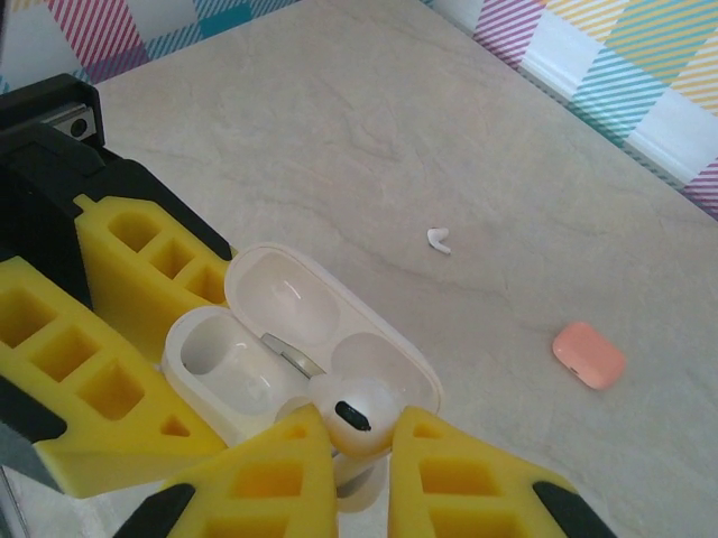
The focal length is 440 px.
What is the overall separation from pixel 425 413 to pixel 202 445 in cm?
5.0

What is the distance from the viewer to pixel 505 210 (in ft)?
1.60

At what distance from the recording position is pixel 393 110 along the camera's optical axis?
0.55 meters

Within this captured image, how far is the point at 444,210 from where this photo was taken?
0.48m

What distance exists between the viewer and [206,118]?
0.53 m

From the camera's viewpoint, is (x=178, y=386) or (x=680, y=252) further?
(x=680, y=252)

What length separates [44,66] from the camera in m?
0.55

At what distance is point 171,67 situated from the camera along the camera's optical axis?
22.55 inches

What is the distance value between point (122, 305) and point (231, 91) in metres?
0.51

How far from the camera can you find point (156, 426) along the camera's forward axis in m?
0.09

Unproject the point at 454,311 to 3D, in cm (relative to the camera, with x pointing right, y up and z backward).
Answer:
(9.8, -3.9, -42.9)

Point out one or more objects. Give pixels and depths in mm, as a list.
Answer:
- white earbud (350, 409): 86 mm
- open charging case (281, 325): 106 mm

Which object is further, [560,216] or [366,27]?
[366,27]

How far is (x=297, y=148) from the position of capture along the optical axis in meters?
0.52

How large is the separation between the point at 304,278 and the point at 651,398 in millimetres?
422

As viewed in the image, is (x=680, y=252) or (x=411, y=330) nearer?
(x=411, y=330)

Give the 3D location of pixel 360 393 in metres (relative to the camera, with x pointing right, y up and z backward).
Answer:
(0.001, -0.025, -0.088)

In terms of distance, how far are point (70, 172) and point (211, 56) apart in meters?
0.56
